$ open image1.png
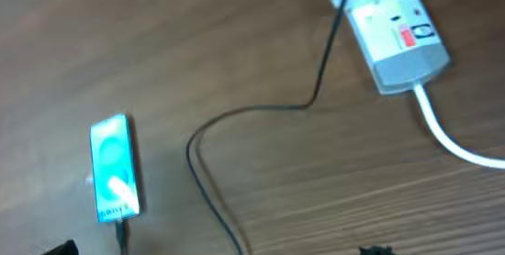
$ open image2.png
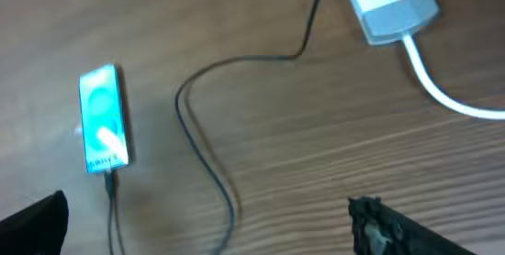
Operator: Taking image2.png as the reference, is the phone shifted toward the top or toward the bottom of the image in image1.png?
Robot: Toward the bottom.
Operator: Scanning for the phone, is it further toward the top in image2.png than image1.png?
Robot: Yes.
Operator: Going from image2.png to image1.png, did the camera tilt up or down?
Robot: Up.
